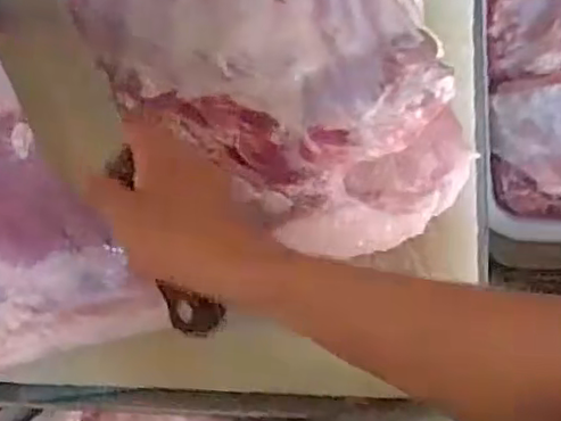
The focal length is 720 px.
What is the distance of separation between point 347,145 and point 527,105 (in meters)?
0.362

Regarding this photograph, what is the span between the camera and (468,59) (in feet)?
1.648

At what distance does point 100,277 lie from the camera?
0.466 m

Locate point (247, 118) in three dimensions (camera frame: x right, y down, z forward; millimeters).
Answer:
(-22, -59, 461)

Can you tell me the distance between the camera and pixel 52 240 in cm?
46.6

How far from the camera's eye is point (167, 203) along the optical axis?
1.542 ft

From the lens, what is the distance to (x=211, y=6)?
0.469m

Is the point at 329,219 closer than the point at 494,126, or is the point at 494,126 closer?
the point at 329,219

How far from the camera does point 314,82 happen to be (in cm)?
46.3

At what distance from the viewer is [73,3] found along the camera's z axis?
0.482 metres

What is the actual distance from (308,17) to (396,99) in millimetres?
77

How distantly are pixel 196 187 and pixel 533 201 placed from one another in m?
0.470

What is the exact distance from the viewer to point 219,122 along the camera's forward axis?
465mm

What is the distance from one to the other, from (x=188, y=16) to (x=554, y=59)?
18.81 inches

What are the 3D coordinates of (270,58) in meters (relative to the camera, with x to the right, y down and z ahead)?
(-0.007, -0.098, 0.463)

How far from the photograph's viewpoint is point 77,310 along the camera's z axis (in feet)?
1.518

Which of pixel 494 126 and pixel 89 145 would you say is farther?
pixel 494 126

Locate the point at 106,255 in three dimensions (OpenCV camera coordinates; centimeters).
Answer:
(-11.5, 2.9, 46.8)

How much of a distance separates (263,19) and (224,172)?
0.334ft

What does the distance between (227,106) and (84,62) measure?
0.345ft

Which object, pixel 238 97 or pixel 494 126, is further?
pixel 494 126
